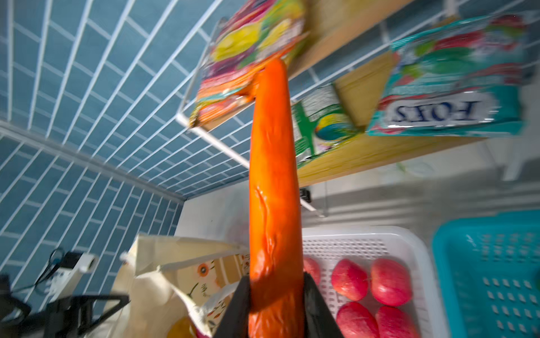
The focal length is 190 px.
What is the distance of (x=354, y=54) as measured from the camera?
0.342m

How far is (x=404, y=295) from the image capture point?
10.45 inches

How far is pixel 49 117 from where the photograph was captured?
1.838 ft

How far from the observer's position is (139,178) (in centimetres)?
84.8

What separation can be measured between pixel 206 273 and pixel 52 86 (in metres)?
0.566

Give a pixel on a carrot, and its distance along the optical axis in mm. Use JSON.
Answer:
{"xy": [272, 175], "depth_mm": 81}

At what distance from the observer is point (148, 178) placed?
851 mm

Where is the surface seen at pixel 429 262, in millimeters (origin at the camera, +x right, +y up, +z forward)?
(185, -95, 227)

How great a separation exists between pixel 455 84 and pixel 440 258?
185mm

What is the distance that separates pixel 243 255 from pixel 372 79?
1.547 feet

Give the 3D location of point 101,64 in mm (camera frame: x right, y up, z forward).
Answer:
(-366, 224, 403)

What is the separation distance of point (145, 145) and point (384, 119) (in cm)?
70.3

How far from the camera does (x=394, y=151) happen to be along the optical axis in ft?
0.819

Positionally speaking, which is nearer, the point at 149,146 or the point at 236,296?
the point at 236,296

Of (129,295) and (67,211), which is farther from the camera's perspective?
(67,211)

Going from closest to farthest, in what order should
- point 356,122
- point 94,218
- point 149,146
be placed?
point 356,122 < point 149,146 < point 94,218

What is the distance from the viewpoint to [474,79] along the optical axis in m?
0.201

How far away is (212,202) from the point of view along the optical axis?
79.1cm
